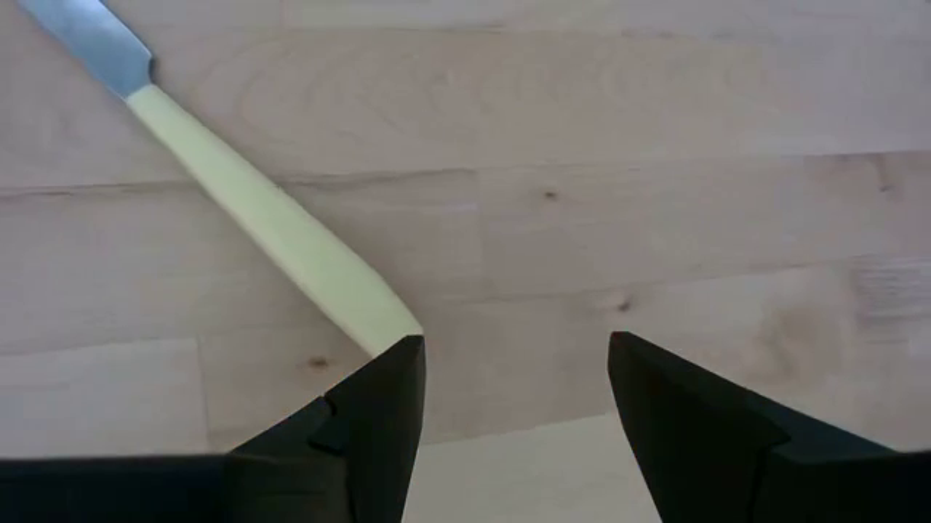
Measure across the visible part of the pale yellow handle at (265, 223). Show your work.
Actual size ≈ 1.6 cm
Opposite edges: (251, 237), (290, 199)
Size in pixels = √((290 - 251)² + (237 - 199)²) = 54 px
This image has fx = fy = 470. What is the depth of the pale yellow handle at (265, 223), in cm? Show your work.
Distance from the camera = focal length × actual size / size in pixels = 470 × 1.6 / 54 = 13.9 cm
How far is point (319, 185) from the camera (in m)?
0.15
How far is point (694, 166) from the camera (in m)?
0.18
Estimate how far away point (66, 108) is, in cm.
13.4
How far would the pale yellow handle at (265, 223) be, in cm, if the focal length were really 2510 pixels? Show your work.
Distance from the camera = focal length × actual size / size in pixels = 2510 × 1.6 / 54 = 74.4 cm
